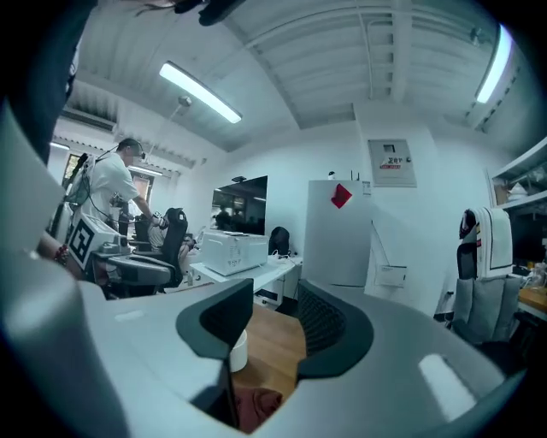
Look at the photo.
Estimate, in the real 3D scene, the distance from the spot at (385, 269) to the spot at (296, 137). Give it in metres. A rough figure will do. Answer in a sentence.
It comes to 2.0m.
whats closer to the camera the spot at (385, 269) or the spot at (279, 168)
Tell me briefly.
Looks like the spot at (385, 269).
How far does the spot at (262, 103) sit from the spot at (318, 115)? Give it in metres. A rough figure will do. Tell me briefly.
Looks like 0.8m.
